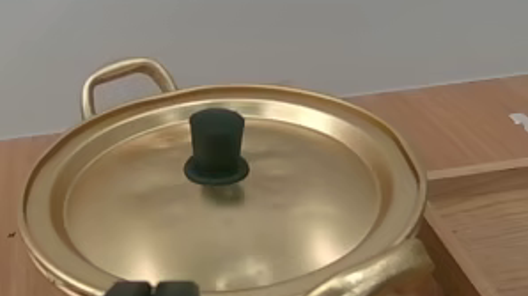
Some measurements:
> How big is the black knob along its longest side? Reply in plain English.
Physically, the black knob is about 3.3 centimeters in length.
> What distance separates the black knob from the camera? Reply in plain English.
Looking through the camera, the black knob is about 27.9 centimeters away.
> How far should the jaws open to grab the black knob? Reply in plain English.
For the black knob, the width is 2.0 centimeters.
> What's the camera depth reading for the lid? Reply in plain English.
From the viewpoint of this photo, the lid is 27.4 centimeters away.
